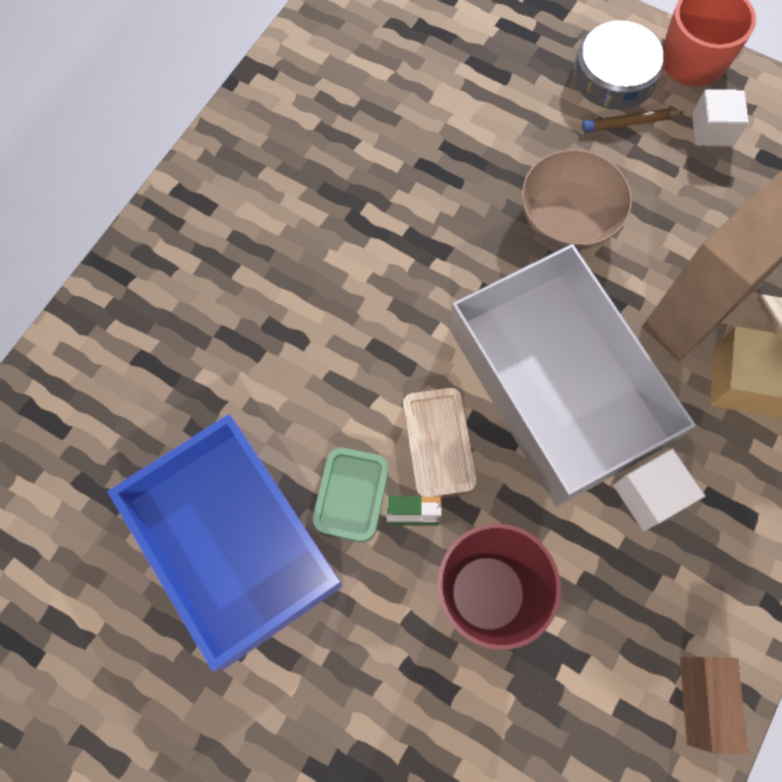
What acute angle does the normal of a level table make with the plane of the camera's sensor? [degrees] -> 72 degrees
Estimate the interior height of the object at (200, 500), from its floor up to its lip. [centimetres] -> 4 cm
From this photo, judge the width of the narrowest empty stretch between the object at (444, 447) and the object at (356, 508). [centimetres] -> 2 cm
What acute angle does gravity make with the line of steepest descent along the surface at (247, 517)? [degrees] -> 90 degrees
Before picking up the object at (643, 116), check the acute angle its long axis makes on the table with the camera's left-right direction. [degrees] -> 9 degrees
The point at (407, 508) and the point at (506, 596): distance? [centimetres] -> 11 cm
